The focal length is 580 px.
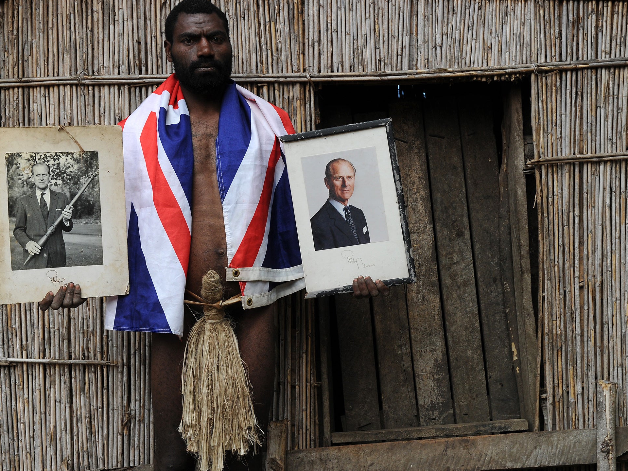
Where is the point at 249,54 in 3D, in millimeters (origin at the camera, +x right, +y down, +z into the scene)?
(-274, -771, 2490)

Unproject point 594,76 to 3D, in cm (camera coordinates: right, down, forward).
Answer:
(120, -68, 249)

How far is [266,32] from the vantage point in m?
2.50

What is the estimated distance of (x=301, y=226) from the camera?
6.58 feet

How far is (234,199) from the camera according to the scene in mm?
2022

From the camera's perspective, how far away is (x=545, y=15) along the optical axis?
2502 mm

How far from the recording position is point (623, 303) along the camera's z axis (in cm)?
247

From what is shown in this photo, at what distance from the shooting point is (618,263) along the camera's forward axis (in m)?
2.48

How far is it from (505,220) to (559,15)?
920 mm

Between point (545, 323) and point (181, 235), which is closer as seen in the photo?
point (181, 235)

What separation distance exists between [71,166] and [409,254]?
115cm

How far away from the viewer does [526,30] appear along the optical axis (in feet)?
8.20

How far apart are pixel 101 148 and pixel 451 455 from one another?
1805 mm

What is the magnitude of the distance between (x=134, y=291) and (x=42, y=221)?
0.38m

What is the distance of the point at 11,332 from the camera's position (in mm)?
2438

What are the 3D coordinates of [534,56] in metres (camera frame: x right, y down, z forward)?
(0.94, -0.76, 2.49)

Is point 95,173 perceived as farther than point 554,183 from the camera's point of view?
No

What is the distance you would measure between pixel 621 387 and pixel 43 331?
2.46 m

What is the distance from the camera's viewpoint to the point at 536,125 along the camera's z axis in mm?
2496

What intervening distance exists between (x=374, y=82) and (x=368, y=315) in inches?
41.9

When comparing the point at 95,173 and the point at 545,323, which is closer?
the point at 95,173
